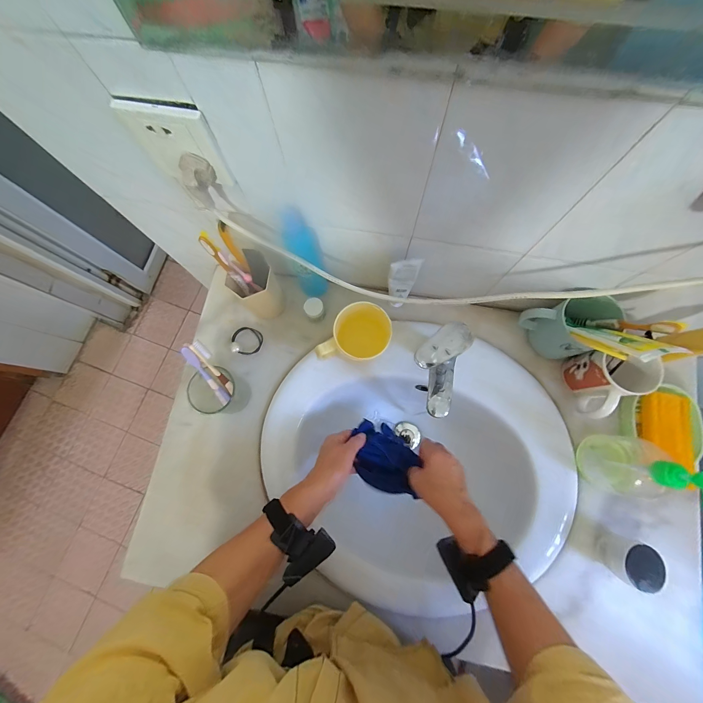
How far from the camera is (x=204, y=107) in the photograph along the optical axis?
10.90 inches

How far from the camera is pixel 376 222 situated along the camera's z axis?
0.40m

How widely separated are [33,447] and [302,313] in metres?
1.53

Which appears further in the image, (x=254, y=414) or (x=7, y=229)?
(x=7, y=229)

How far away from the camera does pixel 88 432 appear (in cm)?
131.8

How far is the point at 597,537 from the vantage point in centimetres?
48.2

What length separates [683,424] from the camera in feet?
1.54

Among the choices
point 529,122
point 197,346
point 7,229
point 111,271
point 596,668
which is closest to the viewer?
point 529,122

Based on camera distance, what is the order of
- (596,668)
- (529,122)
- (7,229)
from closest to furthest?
(529,122), (596,668), (7,229)

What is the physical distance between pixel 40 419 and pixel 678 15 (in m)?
1.98

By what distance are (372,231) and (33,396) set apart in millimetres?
1724

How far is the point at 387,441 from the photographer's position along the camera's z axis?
1.609 ft

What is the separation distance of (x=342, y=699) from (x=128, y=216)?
0.64 metres

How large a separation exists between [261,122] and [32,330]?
5.064 ft

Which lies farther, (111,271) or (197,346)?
(111,271)

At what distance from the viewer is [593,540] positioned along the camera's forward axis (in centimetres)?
48.2

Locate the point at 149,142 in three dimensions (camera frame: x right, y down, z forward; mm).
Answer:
(-212, -218, 318)

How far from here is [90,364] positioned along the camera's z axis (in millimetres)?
1384

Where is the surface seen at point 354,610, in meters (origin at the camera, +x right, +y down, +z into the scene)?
(0.004, 0.355, 0.417)

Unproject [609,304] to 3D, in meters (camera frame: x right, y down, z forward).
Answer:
(0.380, -0.069, 0.448)

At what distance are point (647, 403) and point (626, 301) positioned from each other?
0.557 feet

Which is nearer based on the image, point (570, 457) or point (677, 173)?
point (677, 173)

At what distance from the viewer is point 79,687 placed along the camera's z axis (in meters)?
0.22
